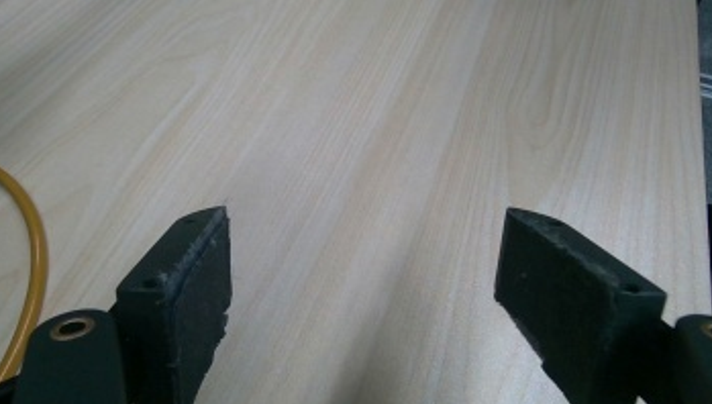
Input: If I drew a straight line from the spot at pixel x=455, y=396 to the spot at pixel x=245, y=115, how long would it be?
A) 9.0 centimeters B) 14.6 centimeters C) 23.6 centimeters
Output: B
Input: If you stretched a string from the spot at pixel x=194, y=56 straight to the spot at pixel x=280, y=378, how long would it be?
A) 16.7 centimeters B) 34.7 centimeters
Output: A
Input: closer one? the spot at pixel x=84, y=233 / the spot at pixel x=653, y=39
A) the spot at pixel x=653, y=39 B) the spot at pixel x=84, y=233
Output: B
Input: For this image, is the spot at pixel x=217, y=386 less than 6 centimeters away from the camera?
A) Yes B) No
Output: B
